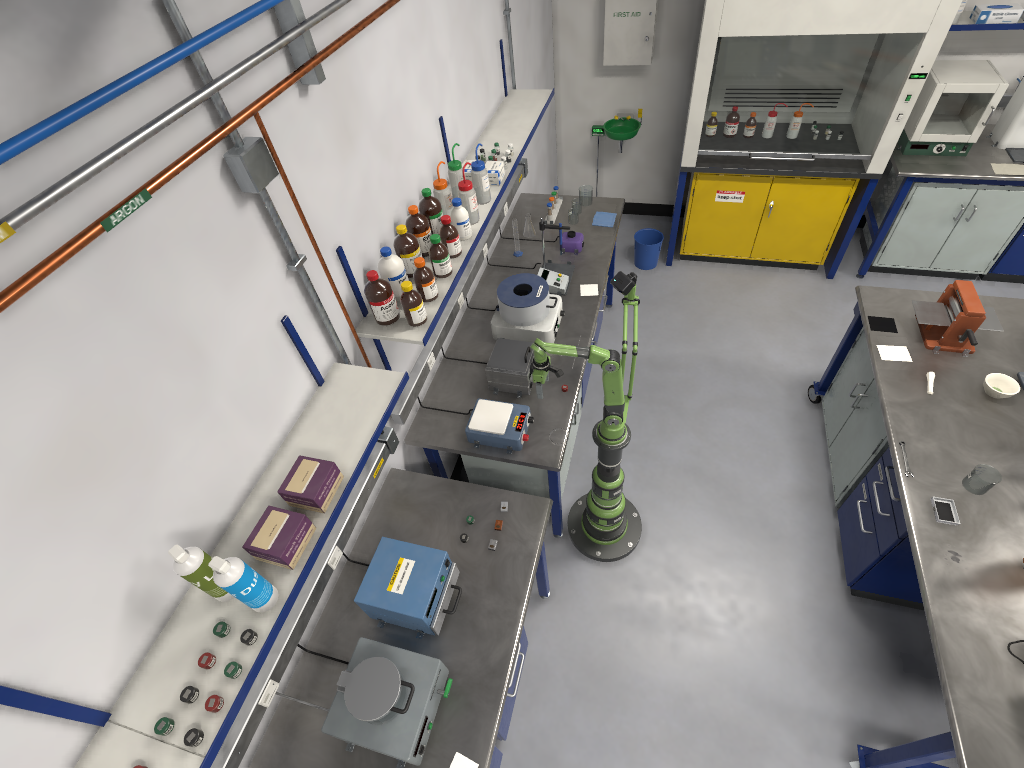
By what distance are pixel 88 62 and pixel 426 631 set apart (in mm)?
1787

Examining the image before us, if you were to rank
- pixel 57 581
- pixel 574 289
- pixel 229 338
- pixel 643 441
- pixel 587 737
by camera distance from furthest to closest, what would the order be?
1. pixel 643 441
2. pixel 574 289
3. pixel 587 737
4. pixel 229 338
5. pixel 57 581

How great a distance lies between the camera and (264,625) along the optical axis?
1.268m

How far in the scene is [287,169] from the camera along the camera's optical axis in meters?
1.487

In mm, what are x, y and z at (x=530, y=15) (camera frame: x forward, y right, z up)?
(3470, 123, 2443)

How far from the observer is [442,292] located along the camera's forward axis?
203.0 centimetres

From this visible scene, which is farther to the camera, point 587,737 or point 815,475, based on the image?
point 815,475

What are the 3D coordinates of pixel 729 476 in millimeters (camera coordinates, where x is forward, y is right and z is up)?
(3161, 1314, -559)

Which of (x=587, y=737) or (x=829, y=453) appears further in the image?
(x=829, y=453)

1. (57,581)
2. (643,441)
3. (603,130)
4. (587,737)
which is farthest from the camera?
(603,130)

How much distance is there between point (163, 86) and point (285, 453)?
97.6 centimetres

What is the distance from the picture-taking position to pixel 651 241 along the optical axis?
4.499 metres

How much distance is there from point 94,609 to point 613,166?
4.750 meters

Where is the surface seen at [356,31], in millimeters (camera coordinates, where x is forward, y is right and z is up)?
(1573, -467, 1059)

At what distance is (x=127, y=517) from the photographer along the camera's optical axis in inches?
45.56

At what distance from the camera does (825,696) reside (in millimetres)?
2399

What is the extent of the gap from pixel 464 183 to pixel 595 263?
1.207m

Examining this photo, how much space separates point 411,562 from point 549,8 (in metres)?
4.033

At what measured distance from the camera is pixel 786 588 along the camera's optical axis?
2.717m

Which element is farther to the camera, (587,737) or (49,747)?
(587,737)

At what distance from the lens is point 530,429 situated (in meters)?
2.426

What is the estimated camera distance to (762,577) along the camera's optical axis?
2764mm

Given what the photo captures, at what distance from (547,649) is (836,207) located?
360.1cm
